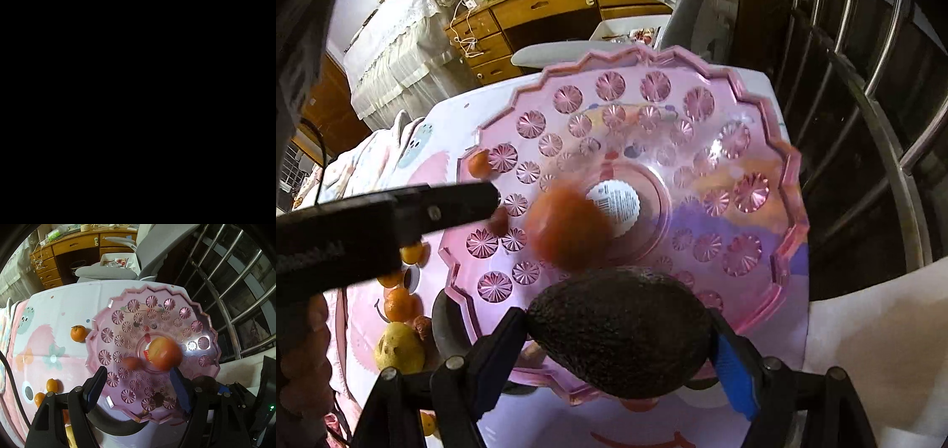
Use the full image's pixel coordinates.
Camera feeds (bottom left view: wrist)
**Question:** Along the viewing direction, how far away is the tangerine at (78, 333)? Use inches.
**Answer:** roughly 8.2 in

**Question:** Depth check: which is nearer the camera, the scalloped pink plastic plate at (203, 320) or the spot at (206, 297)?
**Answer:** the scalloped pink plastic plate at (203, 320)

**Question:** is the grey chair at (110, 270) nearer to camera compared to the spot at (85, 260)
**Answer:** yes

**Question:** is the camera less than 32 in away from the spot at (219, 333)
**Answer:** yes

